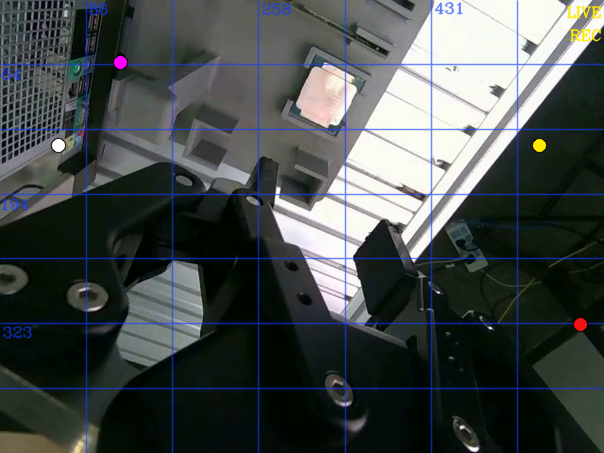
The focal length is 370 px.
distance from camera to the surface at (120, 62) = 326 millimetres
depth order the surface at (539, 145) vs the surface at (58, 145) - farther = the surface at (539, 145)
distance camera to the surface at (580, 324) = 1228 millimetres
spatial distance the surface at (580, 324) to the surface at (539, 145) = 610 millimetres
